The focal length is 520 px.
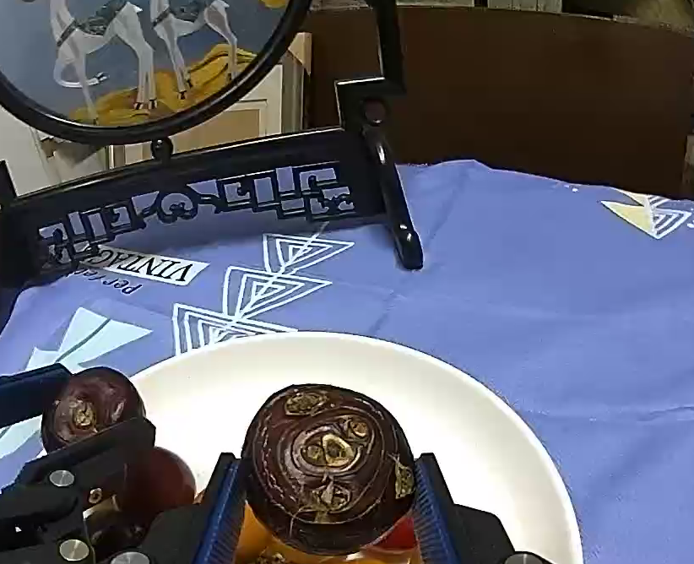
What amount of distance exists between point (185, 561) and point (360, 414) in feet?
0.171

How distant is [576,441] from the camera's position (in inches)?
9.55

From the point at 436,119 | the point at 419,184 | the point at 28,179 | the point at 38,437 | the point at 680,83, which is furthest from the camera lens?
the point at 28,179

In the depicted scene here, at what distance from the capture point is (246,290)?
39.6cm

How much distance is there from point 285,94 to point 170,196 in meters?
0.753

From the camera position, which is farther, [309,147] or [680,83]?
[680,83]

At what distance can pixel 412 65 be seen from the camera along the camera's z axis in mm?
1041

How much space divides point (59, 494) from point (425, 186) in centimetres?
46.0

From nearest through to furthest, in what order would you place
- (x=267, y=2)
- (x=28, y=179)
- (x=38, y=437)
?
(x=38, y=437), (x=267, y=2), (x=28, y=179)

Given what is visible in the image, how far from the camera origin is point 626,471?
0.724 ft

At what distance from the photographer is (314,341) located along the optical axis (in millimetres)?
282

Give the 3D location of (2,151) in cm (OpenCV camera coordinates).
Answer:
(-91.1, -37.4, 113.9)

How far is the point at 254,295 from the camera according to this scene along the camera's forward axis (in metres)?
0.387

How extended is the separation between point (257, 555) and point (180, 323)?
0.213 m

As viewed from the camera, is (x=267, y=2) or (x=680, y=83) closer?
(x=267, y=2)

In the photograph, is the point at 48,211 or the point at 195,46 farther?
the point at 48,211

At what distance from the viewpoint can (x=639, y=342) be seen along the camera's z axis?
29.6cm

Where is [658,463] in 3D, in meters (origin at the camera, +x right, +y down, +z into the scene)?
(0.160, 0.088, 0.219)

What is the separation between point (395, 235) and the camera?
1.338 feet

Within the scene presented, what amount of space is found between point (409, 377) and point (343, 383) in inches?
1.44

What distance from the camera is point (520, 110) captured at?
38.76 inches

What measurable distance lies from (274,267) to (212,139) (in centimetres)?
92.7

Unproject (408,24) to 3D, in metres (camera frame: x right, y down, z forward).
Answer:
(0.131, -0.548, 1.004)
